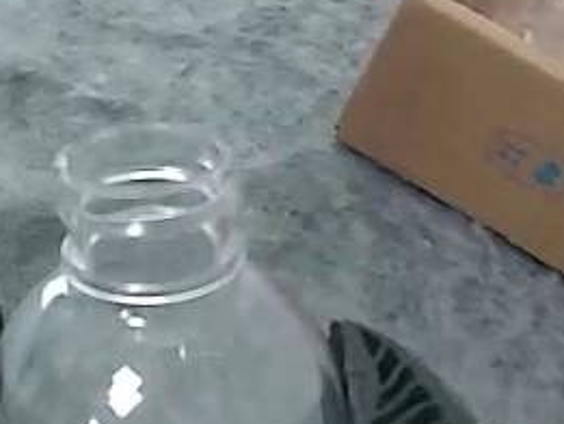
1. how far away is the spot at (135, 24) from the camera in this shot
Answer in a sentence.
The distance between the lens and the spot at (135, 24) is 27.4 centimeters.
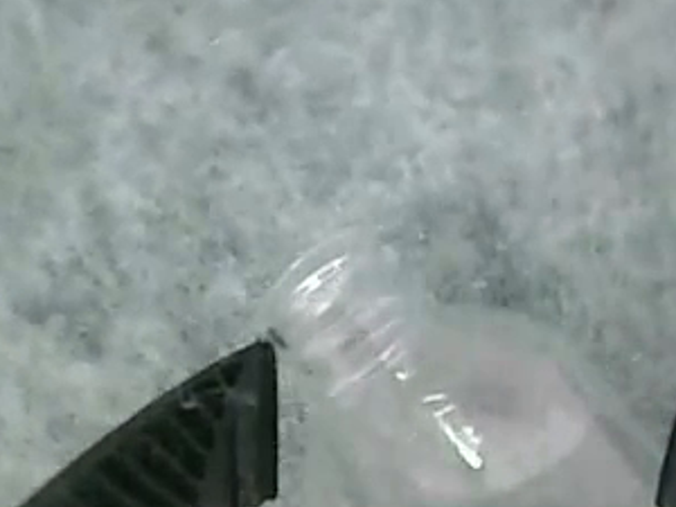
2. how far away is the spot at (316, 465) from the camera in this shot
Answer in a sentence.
The distance between the lens and the spot at (316, 465) is 16.3 centimeters.
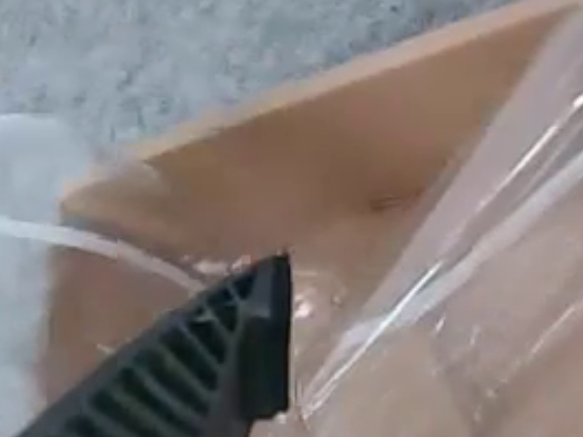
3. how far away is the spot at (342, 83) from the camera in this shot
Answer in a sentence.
The distance between the lens and the spot at (342, 83) is 21.4 centimeters.
